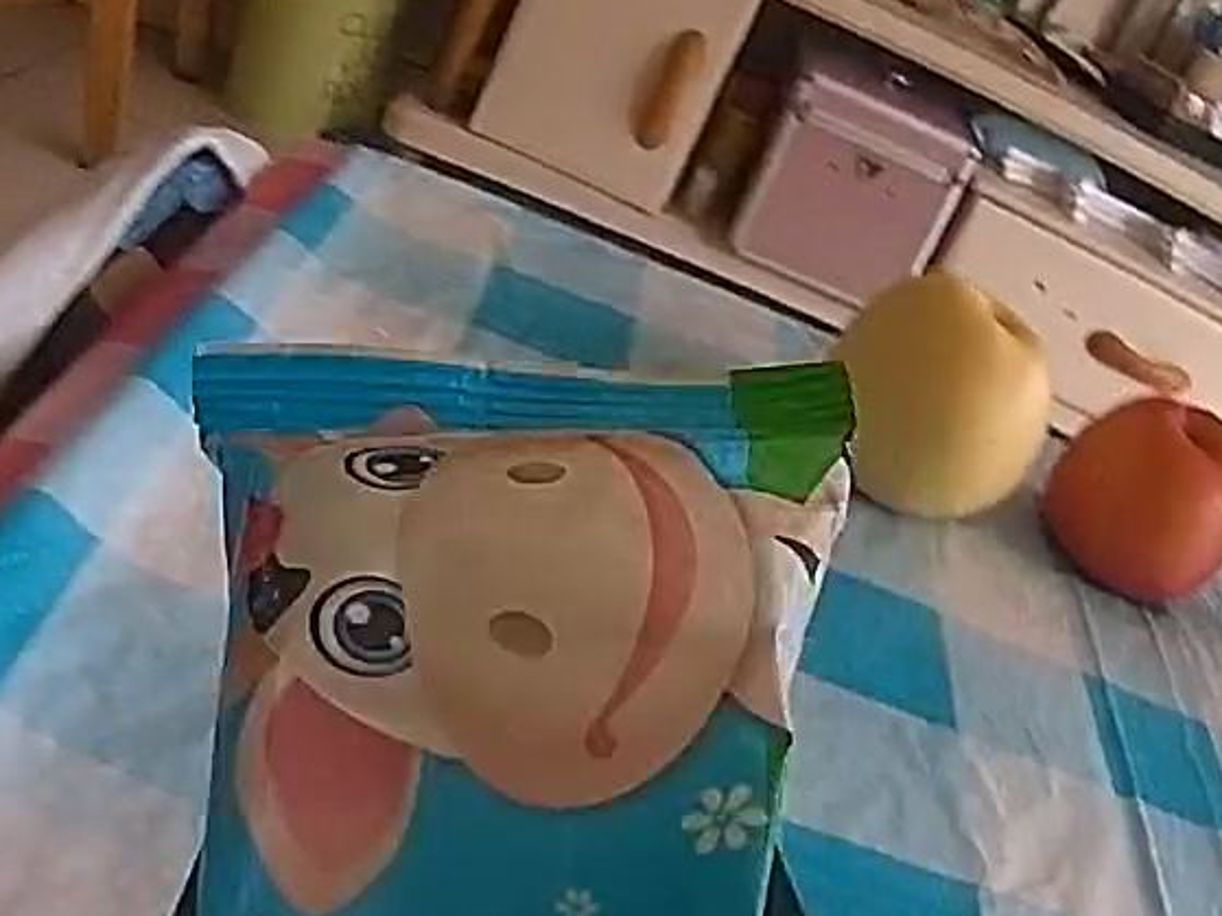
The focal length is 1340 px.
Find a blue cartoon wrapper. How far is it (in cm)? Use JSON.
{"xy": [512, 606], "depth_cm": 11.5}
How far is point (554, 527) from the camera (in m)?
0.120
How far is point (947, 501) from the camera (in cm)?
42.0
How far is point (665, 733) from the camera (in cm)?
10.8
